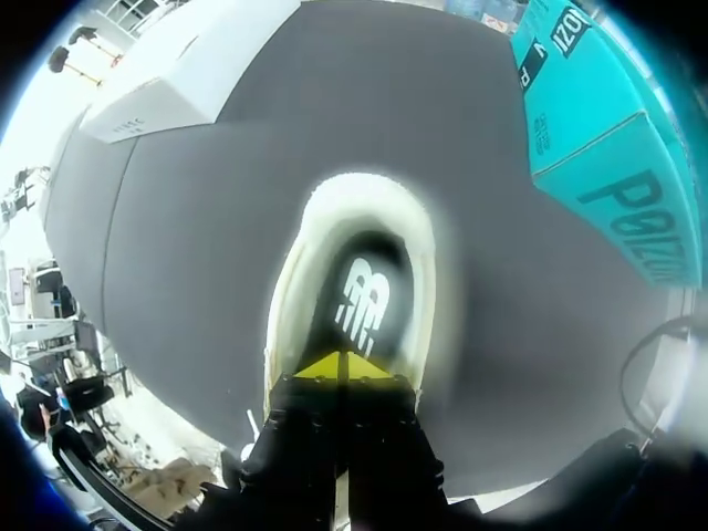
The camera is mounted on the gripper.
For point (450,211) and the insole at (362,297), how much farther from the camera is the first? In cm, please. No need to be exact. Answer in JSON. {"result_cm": 4}
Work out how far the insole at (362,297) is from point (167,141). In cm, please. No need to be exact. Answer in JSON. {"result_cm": 33}
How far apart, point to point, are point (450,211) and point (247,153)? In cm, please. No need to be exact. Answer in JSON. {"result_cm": 20}
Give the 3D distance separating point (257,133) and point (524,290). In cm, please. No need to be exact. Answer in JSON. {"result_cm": 30}
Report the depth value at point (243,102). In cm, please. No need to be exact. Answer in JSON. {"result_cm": 20}
